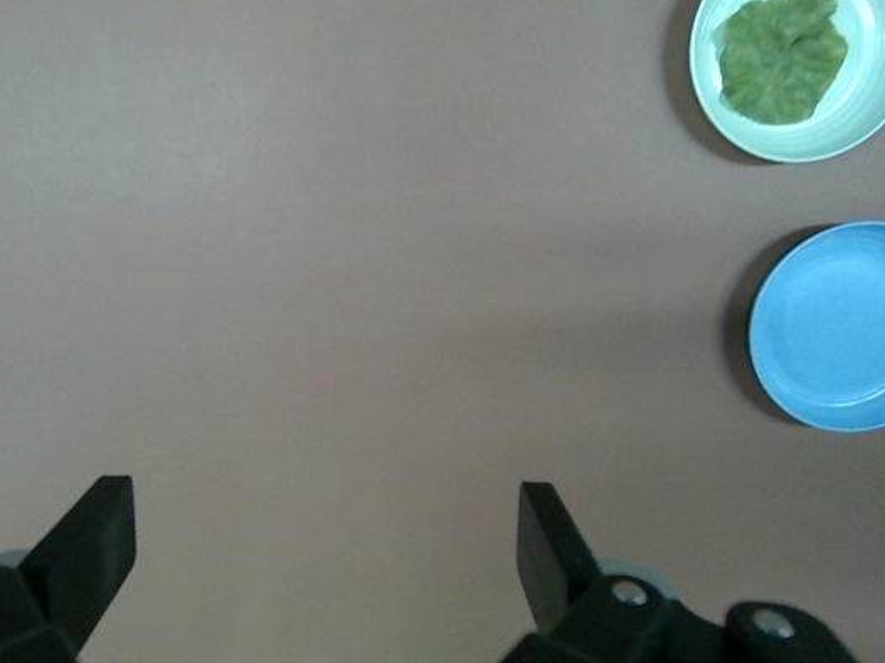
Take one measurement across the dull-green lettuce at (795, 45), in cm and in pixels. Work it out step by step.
True size ~ 10.2 cm
Edges: (751, 1), (831, 81)
Apparent size = sqrt((831 - 751)**2 + (81 - 1)**2) = 113 px
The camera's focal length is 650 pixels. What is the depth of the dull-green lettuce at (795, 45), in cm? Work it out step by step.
Distance = focal length * true size / apparent size = 650 * 10.2 / 113 = 58.7 cm
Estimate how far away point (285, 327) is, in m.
0.624
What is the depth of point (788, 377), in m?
0.614
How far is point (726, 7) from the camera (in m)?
0.570
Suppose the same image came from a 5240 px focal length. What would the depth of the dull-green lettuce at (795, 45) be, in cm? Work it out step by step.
Distance = focal length * true size / apparent size = 5240 * 10.2 / 113 = 473.0 cm
